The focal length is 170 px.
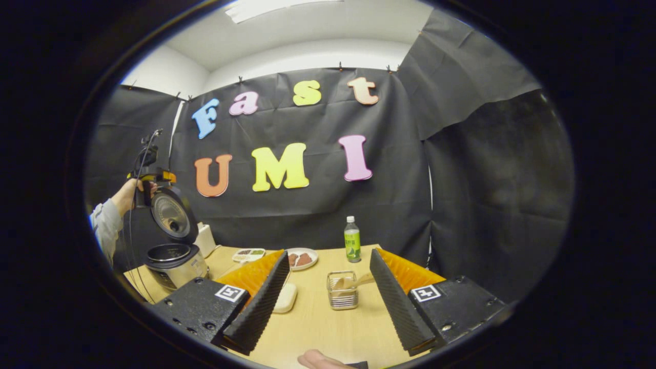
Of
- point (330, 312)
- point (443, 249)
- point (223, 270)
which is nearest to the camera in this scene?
point (330, 312)

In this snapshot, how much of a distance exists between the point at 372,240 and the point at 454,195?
556 mm

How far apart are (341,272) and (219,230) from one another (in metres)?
0.88

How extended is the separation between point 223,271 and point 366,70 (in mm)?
1679

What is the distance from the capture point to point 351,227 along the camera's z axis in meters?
0.62

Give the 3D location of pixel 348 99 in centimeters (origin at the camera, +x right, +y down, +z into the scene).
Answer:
(15.0, -66.8, 94.2)

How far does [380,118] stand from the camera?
2.965ft

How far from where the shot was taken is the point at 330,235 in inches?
36.86

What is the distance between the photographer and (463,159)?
568 millimetres

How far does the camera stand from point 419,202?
0.88 m

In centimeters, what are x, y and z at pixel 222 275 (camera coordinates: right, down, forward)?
(-41.8, 39.8, 47.0)

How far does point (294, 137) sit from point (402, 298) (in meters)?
1.02

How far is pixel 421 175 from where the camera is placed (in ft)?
2.87

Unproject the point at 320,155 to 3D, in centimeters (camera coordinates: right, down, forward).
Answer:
(-3.7, -22.0, 95.8)

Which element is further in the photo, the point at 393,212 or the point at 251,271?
the point at 393,212

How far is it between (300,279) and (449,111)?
41.27 inches

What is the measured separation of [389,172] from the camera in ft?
3.01

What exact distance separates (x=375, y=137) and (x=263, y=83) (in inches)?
37.30

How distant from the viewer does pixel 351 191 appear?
0.94 meters

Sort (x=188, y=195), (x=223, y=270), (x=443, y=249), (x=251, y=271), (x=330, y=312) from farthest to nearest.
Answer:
(x=188, y=195) > (x=443, y=249) > (x=223, y=270) > (x=330, y=312) > (x=251, y=271)

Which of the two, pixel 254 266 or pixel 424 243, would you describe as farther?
pixel 424 243

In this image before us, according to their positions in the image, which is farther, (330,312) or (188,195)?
(188,195)

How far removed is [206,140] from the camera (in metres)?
0.90
